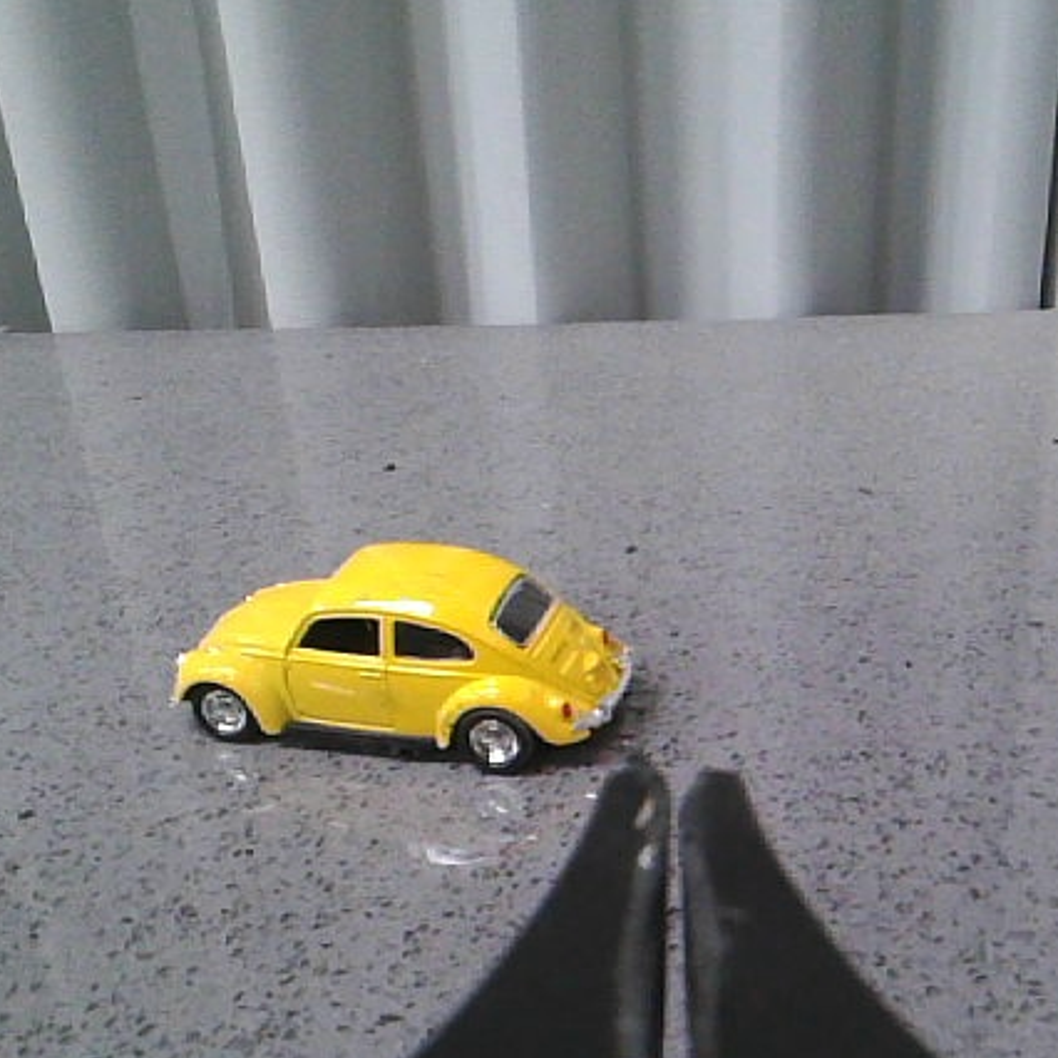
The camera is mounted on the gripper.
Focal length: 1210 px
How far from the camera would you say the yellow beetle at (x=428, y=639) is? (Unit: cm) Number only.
28.0

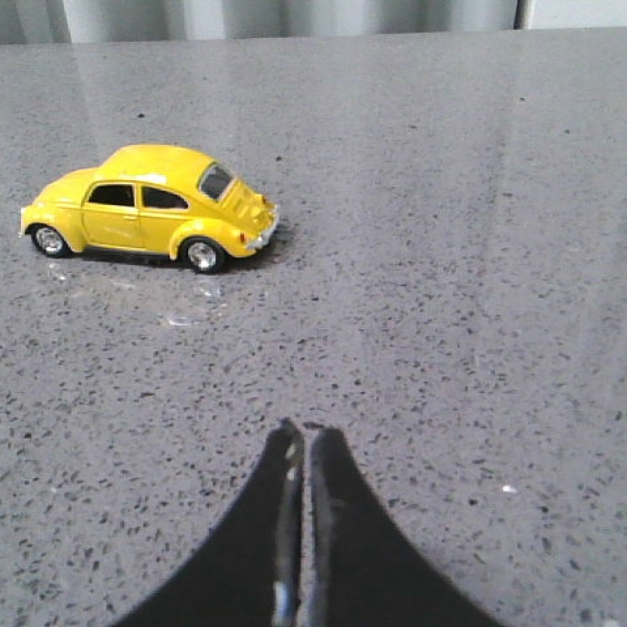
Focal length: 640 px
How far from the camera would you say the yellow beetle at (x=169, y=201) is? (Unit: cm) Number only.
25.6

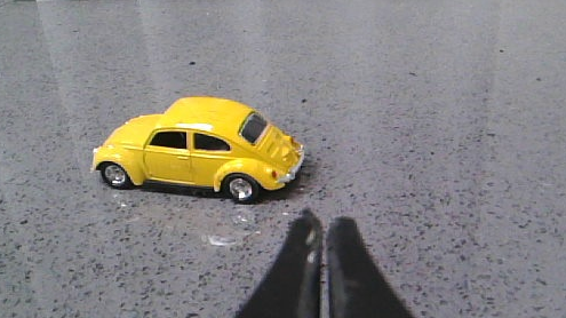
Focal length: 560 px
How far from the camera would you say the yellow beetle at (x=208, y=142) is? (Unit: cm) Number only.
27.8

